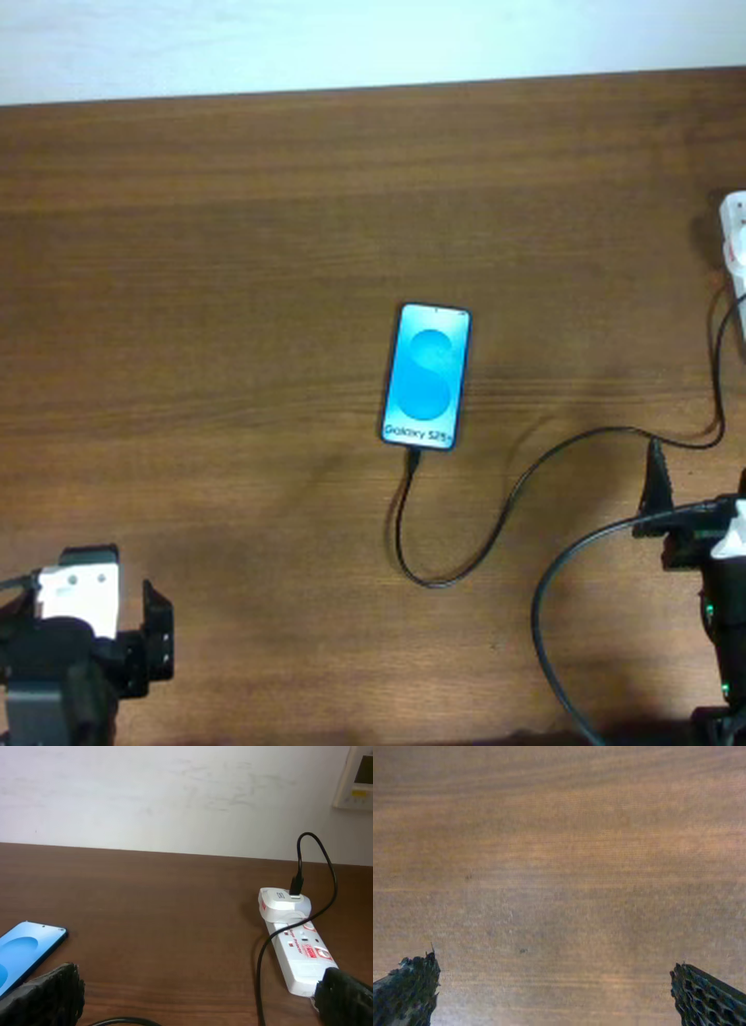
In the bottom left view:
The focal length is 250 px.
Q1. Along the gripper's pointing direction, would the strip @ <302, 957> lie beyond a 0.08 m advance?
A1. yes

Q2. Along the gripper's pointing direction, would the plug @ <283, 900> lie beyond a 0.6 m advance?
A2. no

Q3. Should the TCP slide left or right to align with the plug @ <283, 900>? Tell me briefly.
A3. The plug @ <283, 900> is positioned to the gripper's right.

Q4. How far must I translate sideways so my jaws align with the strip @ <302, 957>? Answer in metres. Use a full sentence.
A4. The side offset from the fingertips to the strip @ <302, 957> works out to 0.122 m to the right.

